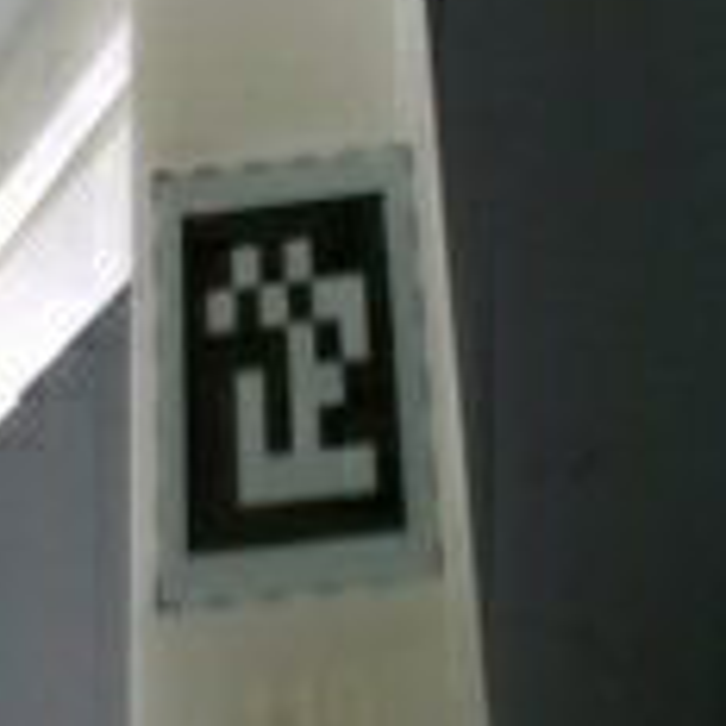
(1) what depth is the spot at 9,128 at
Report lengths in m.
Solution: Approx. 0.21 m
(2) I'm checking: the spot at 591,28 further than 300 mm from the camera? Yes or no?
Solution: No
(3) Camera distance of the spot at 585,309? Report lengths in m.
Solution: Approx. 0.28 m
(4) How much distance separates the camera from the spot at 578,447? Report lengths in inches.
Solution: Approx. 12 in
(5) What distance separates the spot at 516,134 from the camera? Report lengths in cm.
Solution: Approx. 25 cm
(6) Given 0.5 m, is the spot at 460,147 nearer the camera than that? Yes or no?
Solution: Yes
